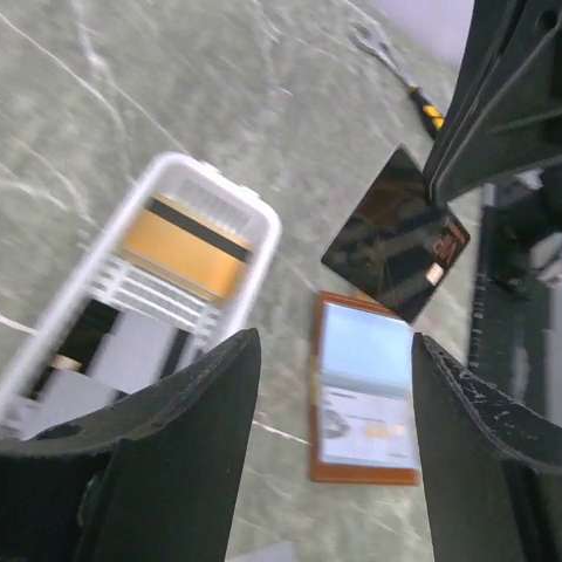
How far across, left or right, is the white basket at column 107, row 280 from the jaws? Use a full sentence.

The off-center distance of the white basket from the gripper centerline is 172 millimetres to the left.

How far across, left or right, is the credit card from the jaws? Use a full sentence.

The off-center distance of the credit card from the gripper centerline is 24 millimetres to the right.

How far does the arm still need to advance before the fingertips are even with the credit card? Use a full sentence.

Measured along the approach axis, the fingertips are short of the credit card by 67 millimetres.

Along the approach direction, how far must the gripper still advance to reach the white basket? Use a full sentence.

The axial distance from the jaws to the white basket is 145 millimetres.

